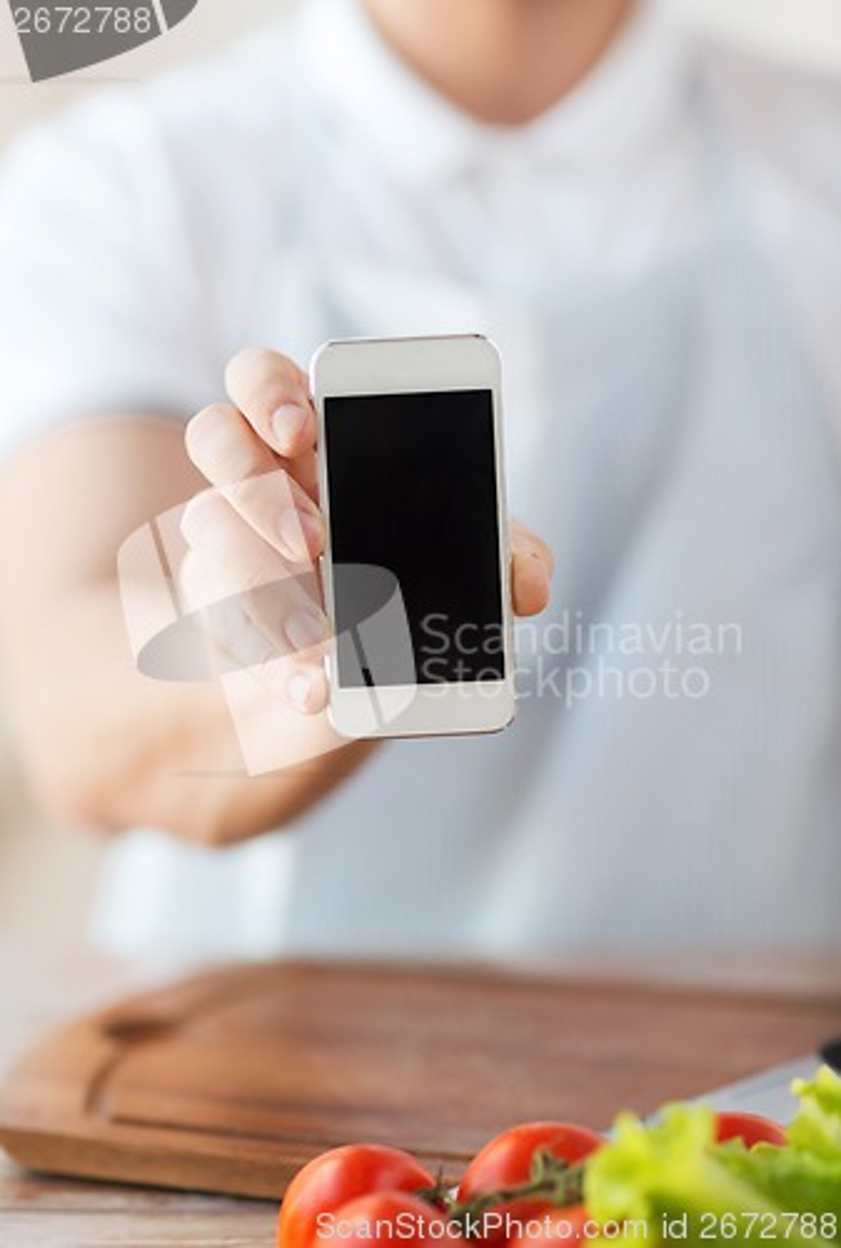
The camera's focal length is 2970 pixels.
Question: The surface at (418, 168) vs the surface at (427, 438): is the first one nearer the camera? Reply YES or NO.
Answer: NO

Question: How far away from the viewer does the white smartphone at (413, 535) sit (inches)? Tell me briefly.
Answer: Roughly 36.3 inches.

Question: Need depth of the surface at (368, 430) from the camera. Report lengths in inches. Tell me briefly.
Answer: The depth is 36.3 inches.

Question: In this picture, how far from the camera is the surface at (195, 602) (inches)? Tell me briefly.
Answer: Looks like 37.9 inches.

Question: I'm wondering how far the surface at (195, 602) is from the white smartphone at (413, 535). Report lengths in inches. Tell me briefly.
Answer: Close to 3.3 inches.

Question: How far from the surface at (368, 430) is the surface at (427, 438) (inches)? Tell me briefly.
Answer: The distance is about 0.7 inches.

